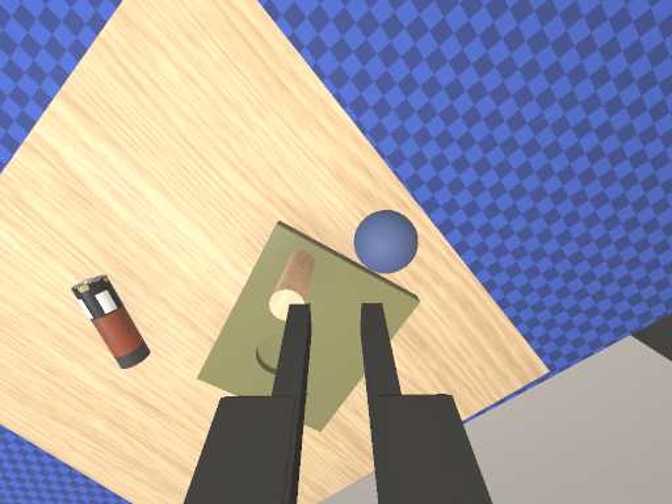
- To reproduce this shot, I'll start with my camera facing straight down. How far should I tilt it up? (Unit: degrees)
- 19°
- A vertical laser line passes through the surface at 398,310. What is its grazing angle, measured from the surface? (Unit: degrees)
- 90°
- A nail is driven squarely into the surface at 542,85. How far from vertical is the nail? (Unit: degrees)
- 0°
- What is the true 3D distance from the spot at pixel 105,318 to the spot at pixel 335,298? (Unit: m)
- 0.16 m
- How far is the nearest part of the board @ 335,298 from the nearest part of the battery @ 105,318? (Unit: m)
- 0.04 m
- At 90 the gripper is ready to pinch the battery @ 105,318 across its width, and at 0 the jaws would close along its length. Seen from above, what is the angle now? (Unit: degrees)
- 76°
